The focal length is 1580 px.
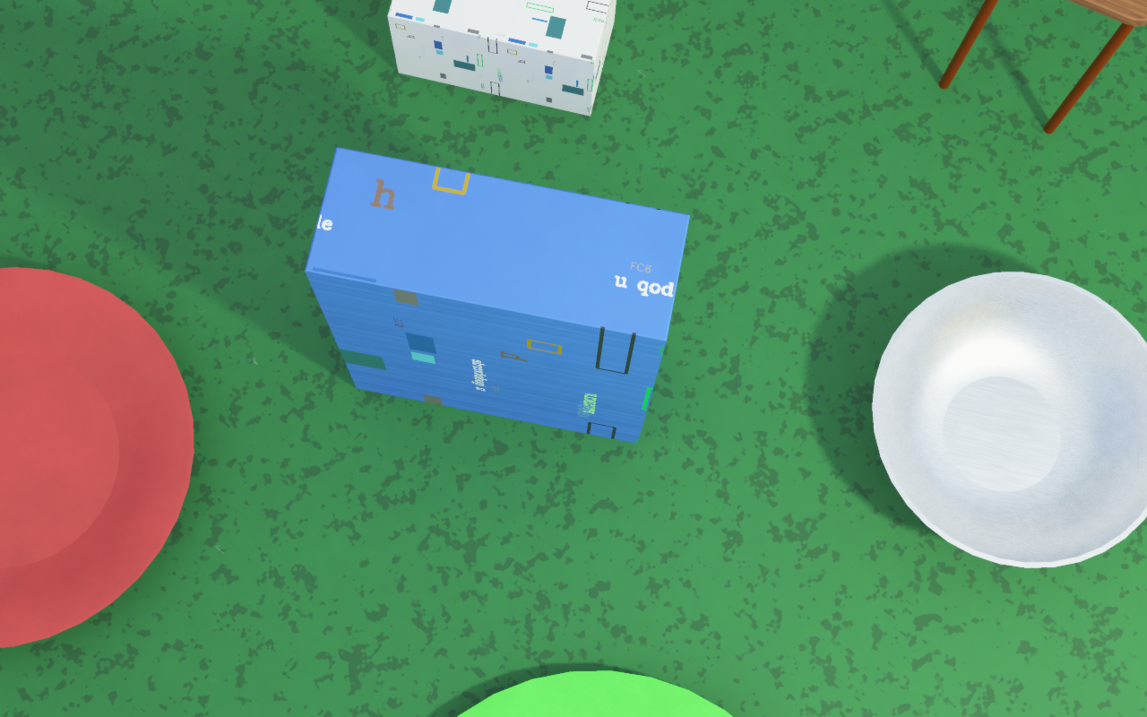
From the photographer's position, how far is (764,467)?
37.10 inches

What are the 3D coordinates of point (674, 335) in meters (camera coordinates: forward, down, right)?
(0.963, -0.014, 0.061)

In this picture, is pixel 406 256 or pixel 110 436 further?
pixel 110 436

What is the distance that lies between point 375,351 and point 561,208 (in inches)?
6.40

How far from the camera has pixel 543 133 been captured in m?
0.997

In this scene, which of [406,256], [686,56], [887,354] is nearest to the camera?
[406,256]

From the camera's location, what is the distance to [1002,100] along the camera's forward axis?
101.0 centimetres

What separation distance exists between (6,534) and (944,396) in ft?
1.832

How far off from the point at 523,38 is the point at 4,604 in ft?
1.447

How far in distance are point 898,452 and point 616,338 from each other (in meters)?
0.256

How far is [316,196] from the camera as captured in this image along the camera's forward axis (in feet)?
3.222

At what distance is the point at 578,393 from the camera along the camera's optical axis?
85.7cm

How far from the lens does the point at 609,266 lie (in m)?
0.740

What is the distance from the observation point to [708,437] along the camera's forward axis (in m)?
0.946

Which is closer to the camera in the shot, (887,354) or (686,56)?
(887,354)

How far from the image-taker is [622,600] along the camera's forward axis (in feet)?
3.016

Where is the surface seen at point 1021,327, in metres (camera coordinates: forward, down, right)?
(0.951, -0.019, 0.270)

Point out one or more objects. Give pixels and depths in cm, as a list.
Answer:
- bowl [1017, 418]: 95.0 cm
